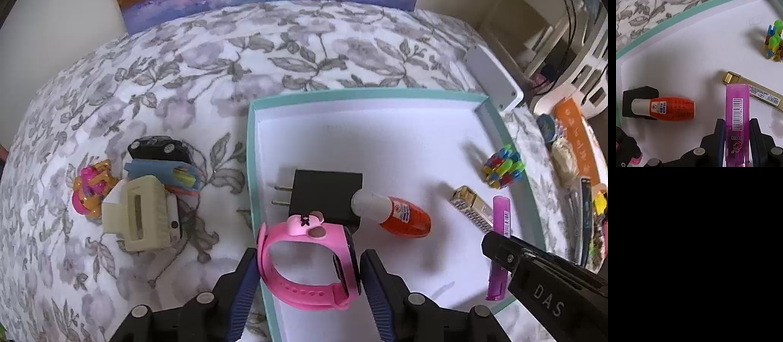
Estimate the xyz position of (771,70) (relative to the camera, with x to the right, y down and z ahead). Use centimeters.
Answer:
(8.8, -1.6, 16.7)

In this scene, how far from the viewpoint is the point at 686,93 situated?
197 millimetres

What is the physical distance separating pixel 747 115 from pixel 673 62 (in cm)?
14.1

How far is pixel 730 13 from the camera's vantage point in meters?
0.21

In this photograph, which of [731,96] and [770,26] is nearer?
[731,96]

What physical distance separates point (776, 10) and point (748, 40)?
7.2 cm

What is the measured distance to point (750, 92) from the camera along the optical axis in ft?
0.49

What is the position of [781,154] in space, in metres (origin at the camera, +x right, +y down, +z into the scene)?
(0.041, 0.038, 0.063)

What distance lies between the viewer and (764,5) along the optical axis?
192mm

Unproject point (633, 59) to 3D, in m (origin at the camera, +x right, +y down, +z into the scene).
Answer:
(-0.120, -0.042, 0.248)

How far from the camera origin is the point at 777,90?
0.522 ft

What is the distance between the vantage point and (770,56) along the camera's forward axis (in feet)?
0.52

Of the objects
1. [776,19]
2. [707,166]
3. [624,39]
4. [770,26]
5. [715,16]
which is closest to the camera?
[707,166]

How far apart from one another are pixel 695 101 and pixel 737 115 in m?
0.09

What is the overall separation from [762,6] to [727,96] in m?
0.16

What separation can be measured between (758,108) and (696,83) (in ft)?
0.28

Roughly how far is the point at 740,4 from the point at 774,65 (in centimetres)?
11.1

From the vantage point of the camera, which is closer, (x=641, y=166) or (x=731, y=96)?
(x=731, y=96)

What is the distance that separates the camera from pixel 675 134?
0.19 metres

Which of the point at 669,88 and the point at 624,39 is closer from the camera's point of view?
the point at 669,88

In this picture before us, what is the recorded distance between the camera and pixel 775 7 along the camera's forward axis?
18.4 centimetres

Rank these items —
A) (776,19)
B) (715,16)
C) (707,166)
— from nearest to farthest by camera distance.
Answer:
1. (707,166)
2. (776,19)
3. (715,16)

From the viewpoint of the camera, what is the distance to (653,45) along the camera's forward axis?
0.781 ft
